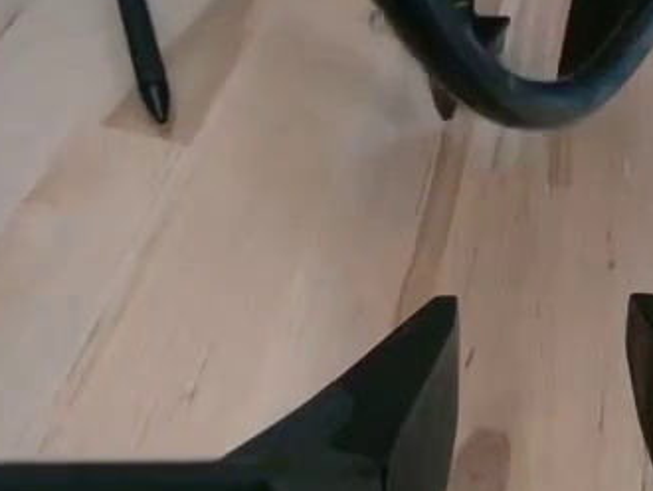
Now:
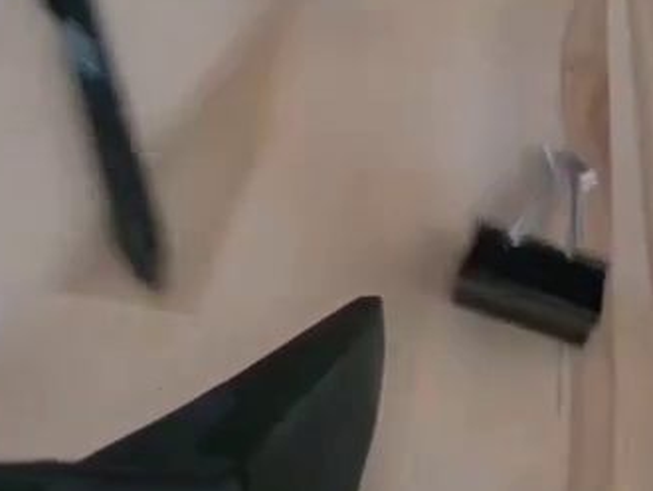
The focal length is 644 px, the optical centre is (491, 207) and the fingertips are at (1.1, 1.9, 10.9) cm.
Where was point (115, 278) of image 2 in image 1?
[140, 120]
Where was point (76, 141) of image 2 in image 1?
[114, 35]
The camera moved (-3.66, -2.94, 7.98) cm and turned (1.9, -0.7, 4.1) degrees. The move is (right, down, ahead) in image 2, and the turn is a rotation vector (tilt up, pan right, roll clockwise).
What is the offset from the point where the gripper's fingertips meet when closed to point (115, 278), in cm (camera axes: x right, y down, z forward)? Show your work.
In image 1: (140, 120)
Lens distortion: small
Corrected for the turn = (140, 120) rotated by (-1.9, 0.7, -4.1) degrees = (147, 167)
Parallax in y = 167 - 278 = -111 px
Pixels from centre = 167 - 207 = -40 px
Depth = (focal length * move down - pixels from centre * move ahead) / parallax = (644 * (-2.94) - (-40) * 7.98) / (-111) = (-1893.36 - (-319.2)) / (-111) = -1574.16 / (-111) = 14.2 cm
Right of the camera = (x - centre x) * depth / focal length = (115 - 491) * 14.2 / 644 = -8.3 cm
Down from the camera = (y - centre y) * depth / focal length = (278 - 207) * 14.2 / 644 = 1.6 cm
From the fingertips = (right, down, depth) - fingertips = (-8.3, 1.6, 14.2) - (1.1, 1.9, 10.9) = (-9.4, -0.3, 3.3) cm
Is that point where the fingertips would close? no
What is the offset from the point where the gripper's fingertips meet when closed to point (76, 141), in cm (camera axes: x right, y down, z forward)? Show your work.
In image 1: (114, 35)
Lens distortion: small
Corrected for the turn = (114, 35) rotated by (-1.9, 0.7, -4.1) degrees = (117, 85)
Parallax in y = 85 - 141 = -56 px
Pixels from centre = 85 - 207 = -122 px
Depth = (focal length * move down - pixels from centre * move ahead) / parallax = (644 * (-2.94) - (-122) * 7.98) / (-56) = (-1893.36 - (-973.56)) / (-56) = -919.8 / (-56) = 16.4 cm
Right of the camera = (x - centre x) * depth / focal length = (76 - 491) * 16.4 / 644 = -10.6 cm
Down from the camera = (y - centre y) * depth / focal length = (141 - 207) * 16.4 / 644 = -1.7 cm
From the fingertips = (right, down, depth) - fingertips = (-10.6, -1.7, 16.4) - (1.1, 1.9, 10.9) = (-11.7, -3.6, 5.5) cm
Is that point where the fingertips would close? no
